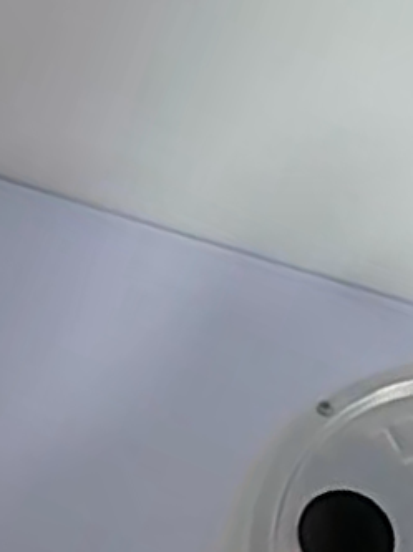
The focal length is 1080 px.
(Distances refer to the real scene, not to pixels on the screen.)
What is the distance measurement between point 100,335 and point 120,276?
0.144 feet

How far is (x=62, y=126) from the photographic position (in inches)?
35.56

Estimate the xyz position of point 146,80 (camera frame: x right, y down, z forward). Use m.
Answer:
(-0.050, -0.163, 0.893)

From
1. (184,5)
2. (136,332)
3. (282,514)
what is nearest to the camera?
(282,514)

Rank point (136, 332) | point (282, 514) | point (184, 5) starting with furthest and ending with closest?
1. point (184, 5)
2. point (136, 332)
3. point (282, 514)

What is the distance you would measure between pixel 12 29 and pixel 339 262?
1.066 feet

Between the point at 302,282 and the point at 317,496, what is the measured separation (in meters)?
0.296

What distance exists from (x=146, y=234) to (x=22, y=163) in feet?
0.636

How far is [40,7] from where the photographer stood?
0.837m

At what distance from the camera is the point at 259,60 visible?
0.872 metres

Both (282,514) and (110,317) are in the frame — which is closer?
(282,514)

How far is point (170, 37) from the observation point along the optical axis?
878mm

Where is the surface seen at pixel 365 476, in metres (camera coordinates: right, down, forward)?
(0.070, 0.088, 0.483)

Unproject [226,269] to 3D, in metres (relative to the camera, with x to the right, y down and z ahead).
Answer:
(0.014, -0.005, 0.760)

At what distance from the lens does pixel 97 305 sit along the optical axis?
75.5 cm

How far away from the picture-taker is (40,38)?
0.863m

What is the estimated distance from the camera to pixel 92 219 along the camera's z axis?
2.554 feet

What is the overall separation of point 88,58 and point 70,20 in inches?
1.39

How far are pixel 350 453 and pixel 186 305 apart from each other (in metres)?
0.283

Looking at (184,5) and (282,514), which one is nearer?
(282,514)

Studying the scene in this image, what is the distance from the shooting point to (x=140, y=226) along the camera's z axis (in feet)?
2.512

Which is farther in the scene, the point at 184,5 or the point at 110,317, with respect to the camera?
the point at 184,5

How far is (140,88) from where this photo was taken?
89.7 centimetres
